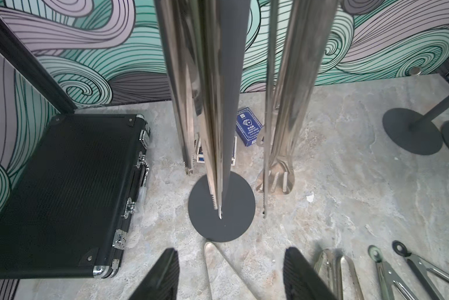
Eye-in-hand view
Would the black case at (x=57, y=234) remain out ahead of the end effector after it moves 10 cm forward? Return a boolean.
true
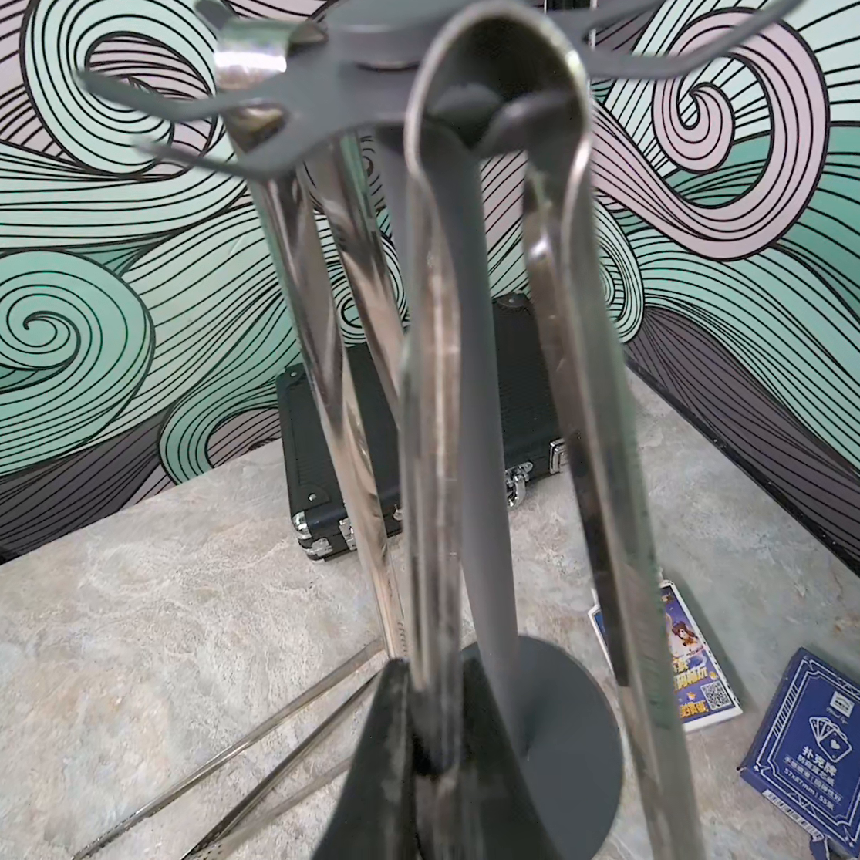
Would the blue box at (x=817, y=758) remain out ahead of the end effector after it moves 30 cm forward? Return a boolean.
false
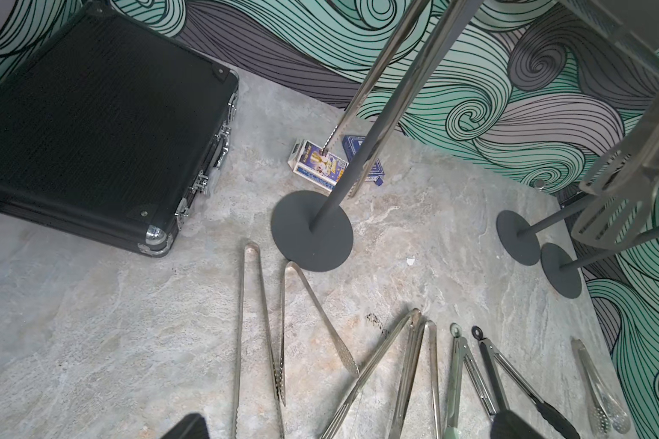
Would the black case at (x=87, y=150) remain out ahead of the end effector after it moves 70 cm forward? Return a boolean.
false
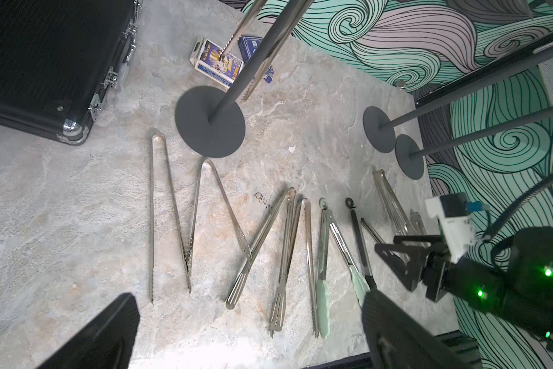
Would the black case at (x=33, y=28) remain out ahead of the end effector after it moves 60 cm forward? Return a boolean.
false
